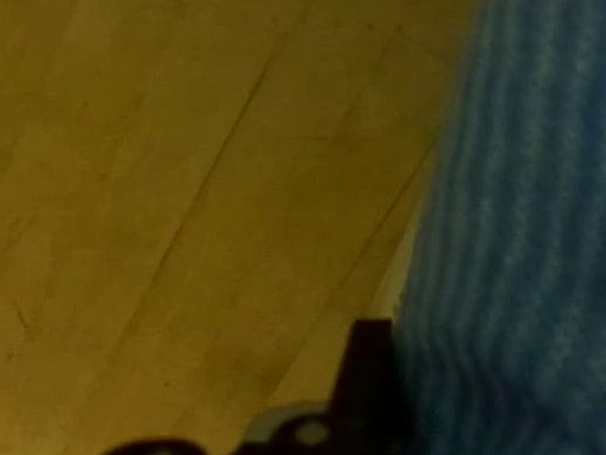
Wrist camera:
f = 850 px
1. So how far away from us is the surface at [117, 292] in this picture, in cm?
Around 25.8 cm
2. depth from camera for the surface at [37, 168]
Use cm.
Around 24.4 cm
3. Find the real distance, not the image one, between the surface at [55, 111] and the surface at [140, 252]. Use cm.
Around 4.4 cm
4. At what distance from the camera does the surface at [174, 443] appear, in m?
Around 0.115 m
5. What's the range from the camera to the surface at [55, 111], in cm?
Around 23.6 cm
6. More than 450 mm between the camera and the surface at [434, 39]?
No
